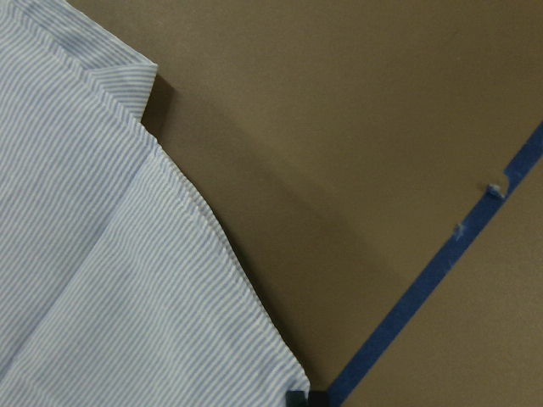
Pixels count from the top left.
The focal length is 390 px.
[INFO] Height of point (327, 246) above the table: 0 cm
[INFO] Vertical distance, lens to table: 20 cm
